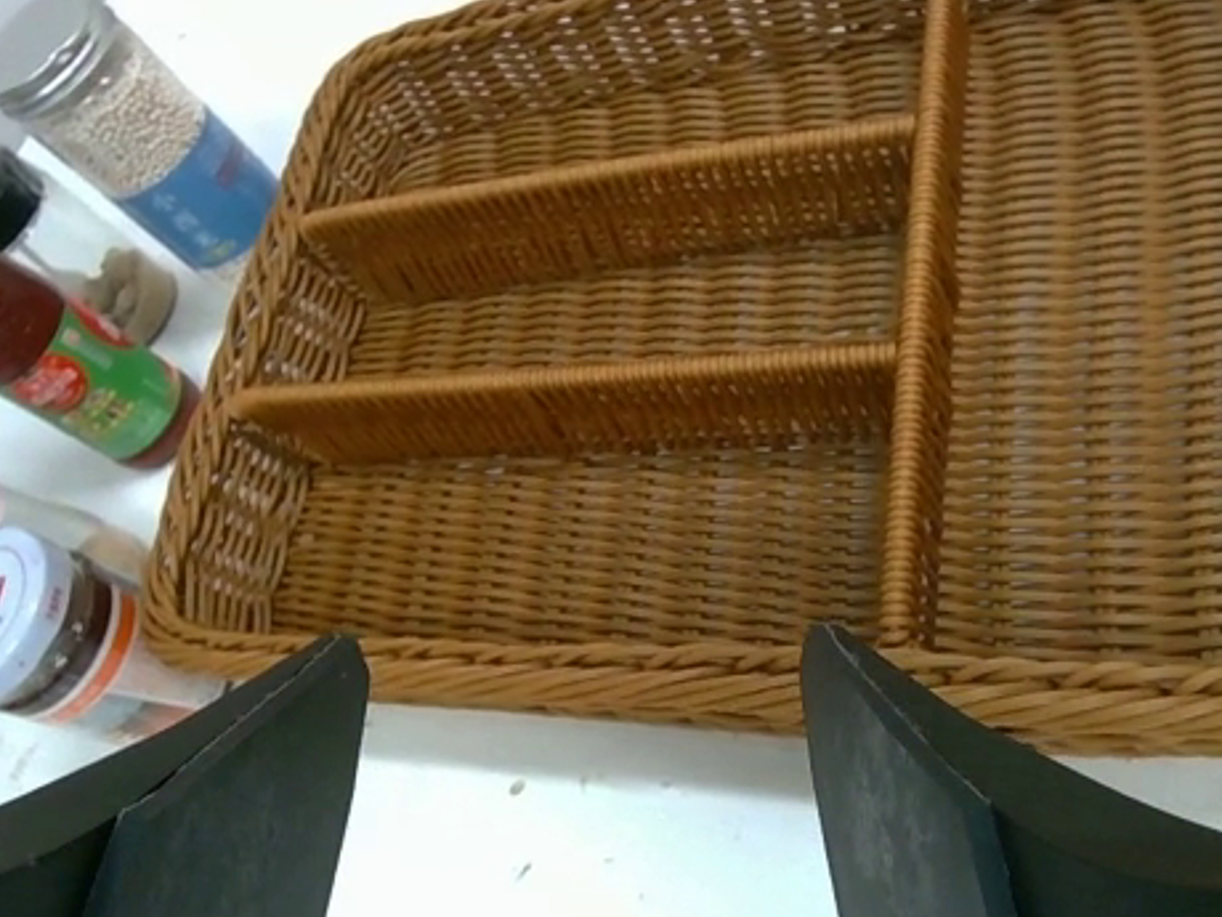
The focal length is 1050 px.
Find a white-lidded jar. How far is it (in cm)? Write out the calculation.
Position in the image: (30, 631)
Edges: (54, 720), (97, 569)
Apparent size = √((97 − 54)² + (720 − 569)²) = 157 px
Actual size ≈ 5.4 cm
Depth = focal length × actual size ÷ apparent size = 1050 × 5.4 ÷ 157 = 36.1 cm
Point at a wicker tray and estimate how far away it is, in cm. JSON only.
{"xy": [726, 296], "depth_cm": 39.1}
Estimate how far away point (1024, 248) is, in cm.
34.4
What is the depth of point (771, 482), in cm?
35.0
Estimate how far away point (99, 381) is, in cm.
44.9
